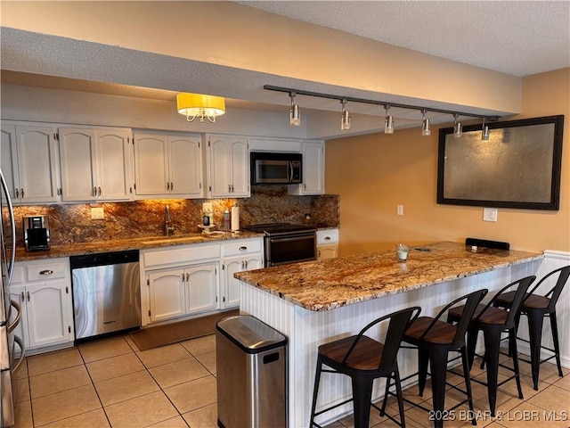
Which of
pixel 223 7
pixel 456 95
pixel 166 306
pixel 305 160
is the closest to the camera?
pixel 223 7

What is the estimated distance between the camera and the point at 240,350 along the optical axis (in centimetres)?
203

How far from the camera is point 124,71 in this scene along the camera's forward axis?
1867 mm

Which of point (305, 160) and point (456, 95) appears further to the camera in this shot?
point (305, 160)

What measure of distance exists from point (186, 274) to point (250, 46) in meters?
2.78

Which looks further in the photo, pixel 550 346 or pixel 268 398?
pixel 550 346

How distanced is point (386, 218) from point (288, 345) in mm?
2667

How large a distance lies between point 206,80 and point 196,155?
2.38m

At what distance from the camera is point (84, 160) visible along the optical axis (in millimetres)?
3672

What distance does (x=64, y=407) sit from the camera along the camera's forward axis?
8.53 ft

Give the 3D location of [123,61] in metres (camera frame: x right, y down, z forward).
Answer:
(-0.74, -0.70, 1.74)

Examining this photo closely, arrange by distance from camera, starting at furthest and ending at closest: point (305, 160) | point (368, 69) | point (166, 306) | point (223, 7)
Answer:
point (305, 160)
point (166, 306)
point (368, 69)
point (223, 7)

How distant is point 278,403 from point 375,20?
85.1 inches

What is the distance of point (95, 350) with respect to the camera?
11.3 feet

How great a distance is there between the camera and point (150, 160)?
13.3 feet

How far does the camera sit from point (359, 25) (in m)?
2.10

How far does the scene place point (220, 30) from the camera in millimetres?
1784

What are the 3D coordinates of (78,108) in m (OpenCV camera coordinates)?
(-1.98, -1.01, 3.63)

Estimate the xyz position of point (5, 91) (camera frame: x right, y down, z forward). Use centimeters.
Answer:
(-244, -107, 330)

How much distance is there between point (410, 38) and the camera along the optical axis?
7.55 feet

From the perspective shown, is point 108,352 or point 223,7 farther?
point 108,352

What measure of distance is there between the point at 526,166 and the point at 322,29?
2.20 m

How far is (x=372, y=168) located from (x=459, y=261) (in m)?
1.93
